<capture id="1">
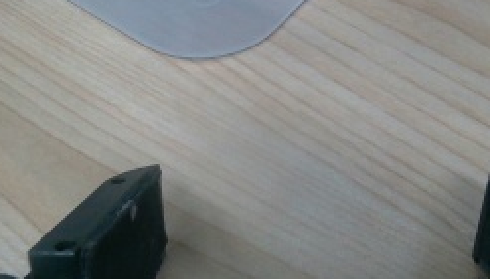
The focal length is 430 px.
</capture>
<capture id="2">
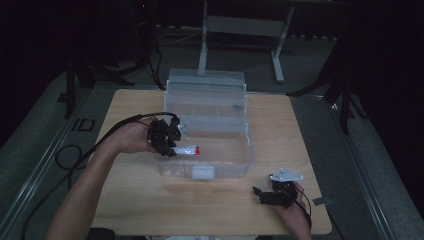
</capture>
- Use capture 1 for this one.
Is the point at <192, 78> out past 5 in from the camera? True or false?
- true
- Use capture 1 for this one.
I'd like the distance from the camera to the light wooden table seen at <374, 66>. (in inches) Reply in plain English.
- Looks like 6.7 in.
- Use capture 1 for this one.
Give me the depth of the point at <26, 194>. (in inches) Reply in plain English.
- The point at <26, 194> sits about 6.1 in away.
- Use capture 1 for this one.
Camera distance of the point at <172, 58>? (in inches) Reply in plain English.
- Maybe 7.1 in.
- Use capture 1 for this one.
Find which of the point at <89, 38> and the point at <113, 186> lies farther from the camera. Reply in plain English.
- I'd go with the point at <89, 38>.
